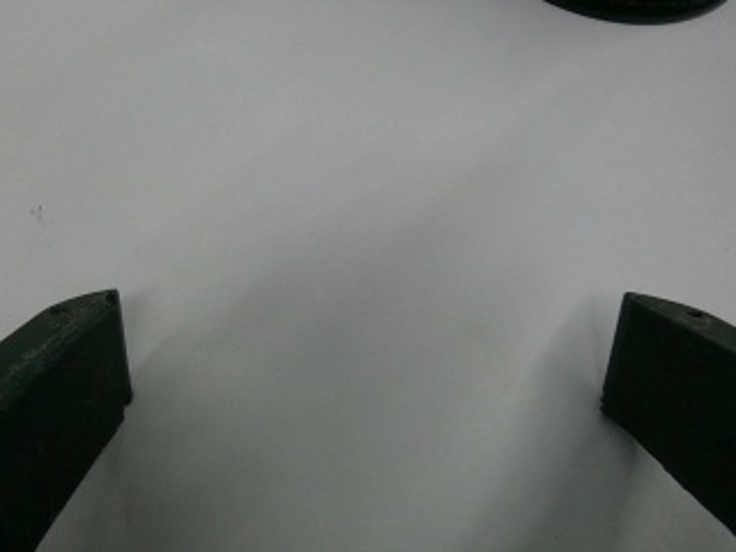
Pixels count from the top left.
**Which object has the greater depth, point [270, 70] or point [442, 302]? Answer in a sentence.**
Point [270, 70] is more distant.

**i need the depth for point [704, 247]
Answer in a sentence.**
I'd say 12.1 cm.

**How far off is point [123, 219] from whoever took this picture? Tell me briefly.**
About 11.2 cm from the camera.

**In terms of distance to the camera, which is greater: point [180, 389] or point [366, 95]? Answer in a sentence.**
Point [366, 95] is the farther one.

